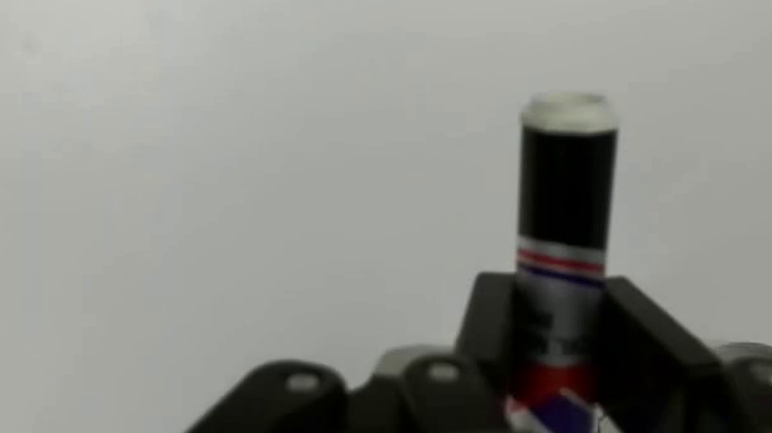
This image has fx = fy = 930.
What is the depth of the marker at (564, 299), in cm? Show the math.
True size: about 1.4 cm
Endpoints: (517, 297), (599, 301)
Size in the image = sqrt((599 - 517)^2 + (301 - 297)^2) = 82 px
Distance = focal length * true size / size in the image = 930 * 1.4 / 82 = 15.9 cm
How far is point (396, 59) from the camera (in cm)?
41.3
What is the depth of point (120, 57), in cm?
37.7
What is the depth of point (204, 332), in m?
0.383
